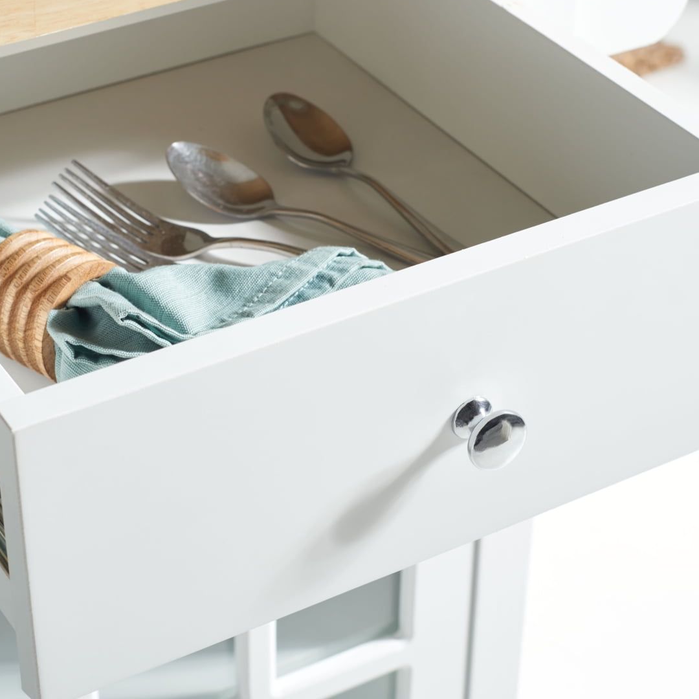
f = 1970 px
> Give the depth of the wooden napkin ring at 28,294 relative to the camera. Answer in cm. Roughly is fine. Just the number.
85
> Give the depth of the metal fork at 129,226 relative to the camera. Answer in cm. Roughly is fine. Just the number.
98
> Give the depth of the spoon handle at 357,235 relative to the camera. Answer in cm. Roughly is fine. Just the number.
97
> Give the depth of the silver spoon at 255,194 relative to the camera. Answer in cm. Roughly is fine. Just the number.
101
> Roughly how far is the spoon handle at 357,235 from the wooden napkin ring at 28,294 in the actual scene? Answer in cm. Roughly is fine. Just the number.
19
